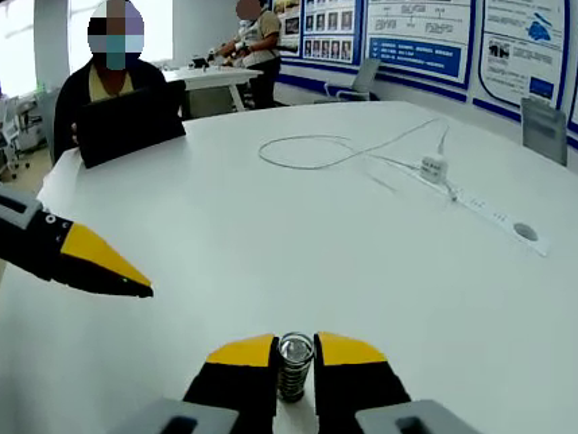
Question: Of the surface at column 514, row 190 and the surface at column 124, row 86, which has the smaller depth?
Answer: The surface at column 514, row 190, I think.

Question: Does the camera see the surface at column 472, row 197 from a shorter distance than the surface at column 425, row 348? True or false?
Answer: False.

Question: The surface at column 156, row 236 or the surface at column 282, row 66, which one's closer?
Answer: Looks like the surface at column 156, row 236.

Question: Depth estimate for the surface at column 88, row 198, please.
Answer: Somewhere near 336 millimetres.

